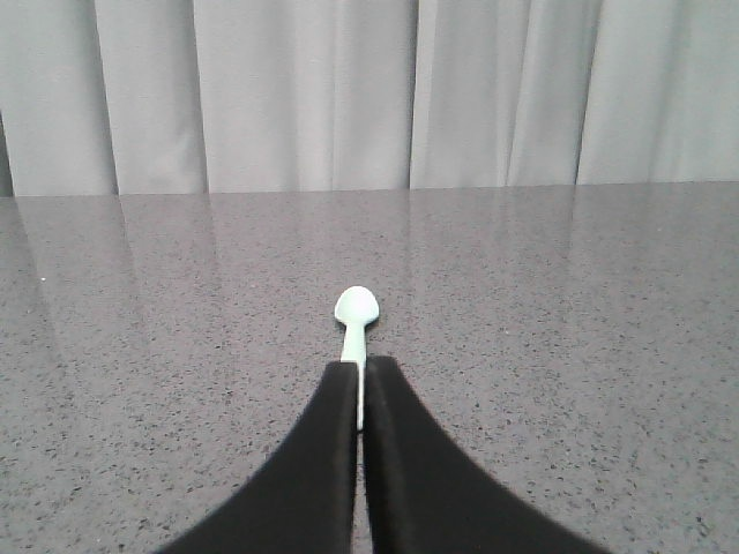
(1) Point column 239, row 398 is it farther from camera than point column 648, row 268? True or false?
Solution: false
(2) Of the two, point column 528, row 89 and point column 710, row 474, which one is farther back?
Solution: Point column 528, row 89 is deeper.
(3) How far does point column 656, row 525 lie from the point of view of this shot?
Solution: Around 24.5cm.
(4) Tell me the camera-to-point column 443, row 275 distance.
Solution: Its depth is about 50.2cm.
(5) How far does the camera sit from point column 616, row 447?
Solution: That's 29.2cm.
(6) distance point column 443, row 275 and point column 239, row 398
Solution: Around 23.0cm, point to point.
